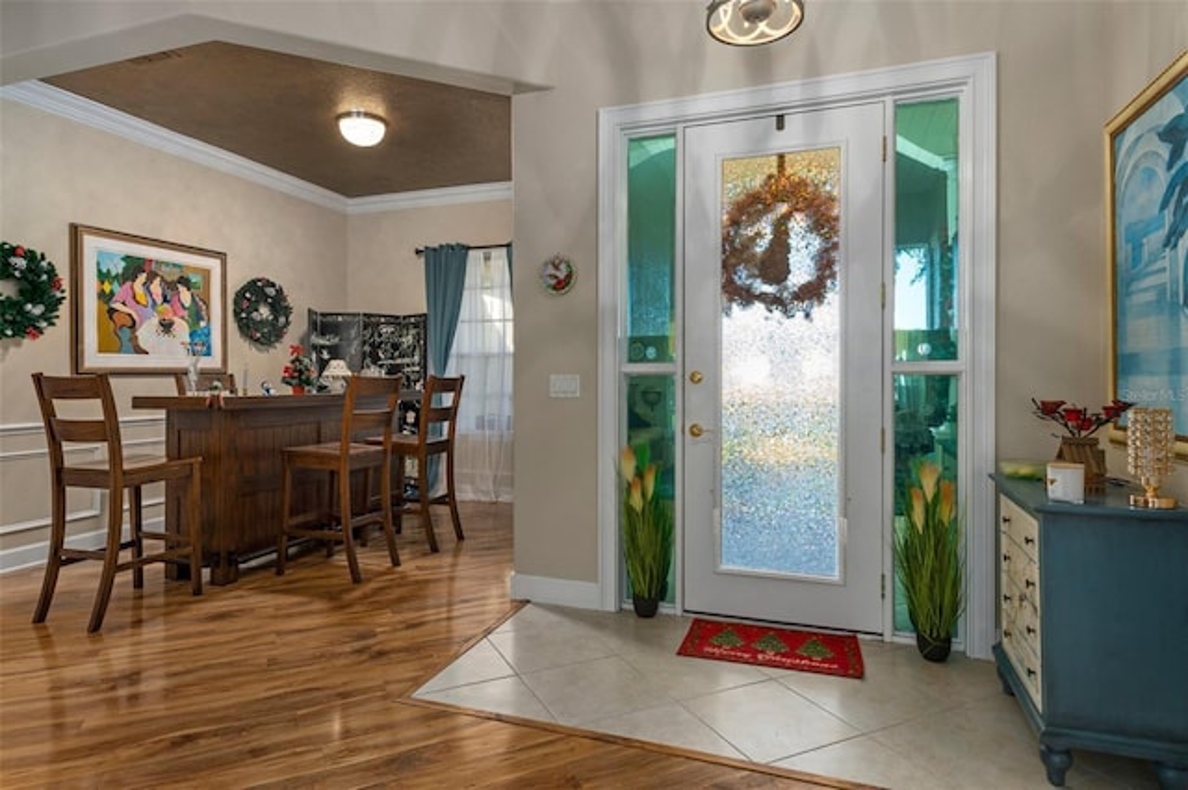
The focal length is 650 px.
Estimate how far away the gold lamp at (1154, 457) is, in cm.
169.2
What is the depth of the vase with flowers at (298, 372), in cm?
433.2
